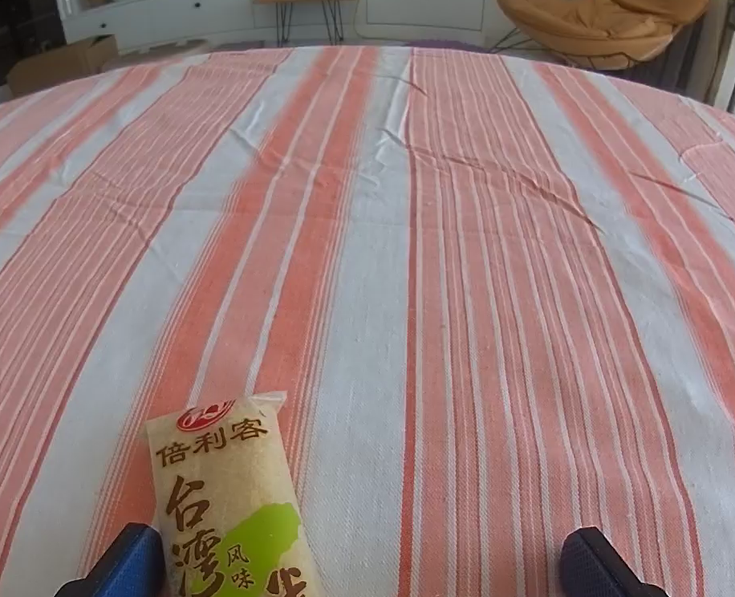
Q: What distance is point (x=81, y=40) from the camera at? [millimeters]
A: 2241mm
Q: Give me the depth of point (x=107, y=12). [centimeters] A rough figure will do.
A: 226cm
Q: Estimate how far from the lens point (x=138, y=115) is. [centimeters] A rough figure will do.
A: 32cm
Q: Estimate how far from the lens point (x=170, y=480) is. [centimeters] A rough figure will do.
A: 10cm
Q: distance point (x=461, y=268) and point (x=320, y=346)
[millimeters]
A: 63mm
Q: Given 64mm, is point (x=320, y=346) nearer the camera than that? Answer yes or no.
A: no
